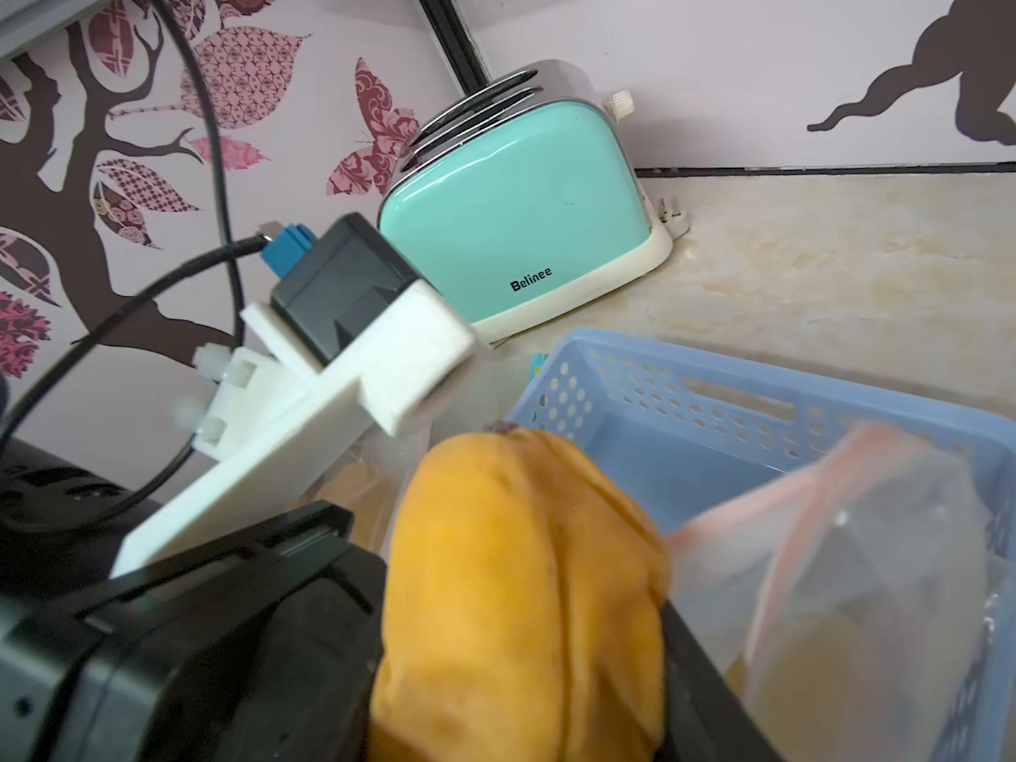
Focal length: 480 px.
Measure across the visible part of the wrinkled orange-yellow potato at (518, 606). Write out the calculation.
True size ≈ 4.3 cm
Endpoints: (384, 602), (659, 612)
Size in pixels = √((659 − 384)² + (612 − 602)²) = 275 px
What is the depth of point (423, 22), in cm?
67.4
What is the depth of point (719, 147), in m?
0.569
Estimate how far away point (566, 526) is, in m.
0.076
